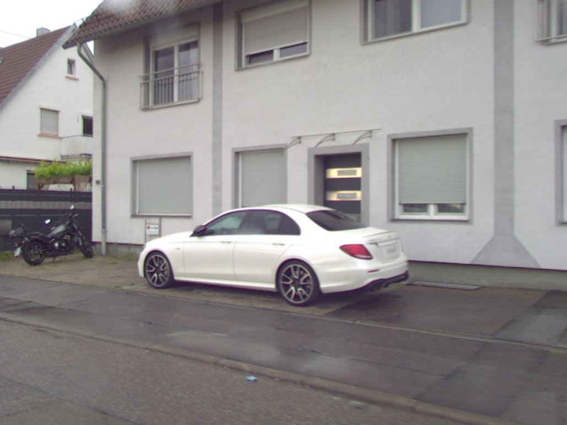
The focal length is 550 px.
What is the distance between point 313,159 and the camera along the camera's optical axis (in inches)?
449

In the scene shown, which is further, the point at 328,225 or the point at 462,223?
the point at 462,223

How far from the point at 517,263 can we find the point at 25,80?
2012 cm

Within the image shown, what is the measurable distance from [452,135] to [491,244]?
1973 millimetres

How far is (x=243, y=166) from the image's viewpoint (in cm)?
1261

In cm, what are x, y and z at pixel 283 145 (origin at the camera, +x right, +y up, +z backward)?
(-2, 142, -1202)

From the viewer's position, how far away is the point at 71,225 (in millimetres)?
14115

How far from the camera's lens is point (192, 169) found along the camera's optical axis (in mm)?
13252

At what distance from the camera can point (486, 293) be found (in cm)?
964

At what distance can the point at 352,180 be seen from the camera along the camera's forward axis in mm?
11388

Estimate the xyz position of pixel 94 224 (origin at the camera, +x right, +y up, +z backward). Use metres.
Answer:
(-6.15, -0.37, -17.35)

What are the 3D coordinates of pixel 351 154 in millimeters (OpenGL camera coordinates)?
(1359, 1148, -11411)

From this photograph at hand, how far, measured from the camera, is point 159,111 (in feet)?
45.5

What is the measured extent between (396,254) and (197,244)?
10.5 ft

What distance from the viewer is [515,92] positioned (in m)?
9.37

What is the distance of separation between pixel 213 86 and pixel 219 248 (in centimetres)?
538

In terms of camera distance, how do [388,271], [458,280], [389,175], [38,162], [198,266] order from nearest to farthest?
[388,271]
[198,266]
[458,280]
[389,175]
[38,162]

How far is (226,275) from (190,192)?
516cm

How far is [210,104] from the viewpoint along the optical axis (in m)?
13.0

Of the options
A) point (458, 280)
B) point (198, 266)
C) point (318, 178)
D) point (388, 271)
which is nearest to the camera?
point (388, 271)

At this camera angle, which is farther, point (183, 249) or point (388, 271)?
point (183, 249)

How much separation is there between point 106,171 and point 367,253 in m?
9.76

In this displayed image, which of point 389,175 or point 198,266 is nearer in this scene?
point 198,266
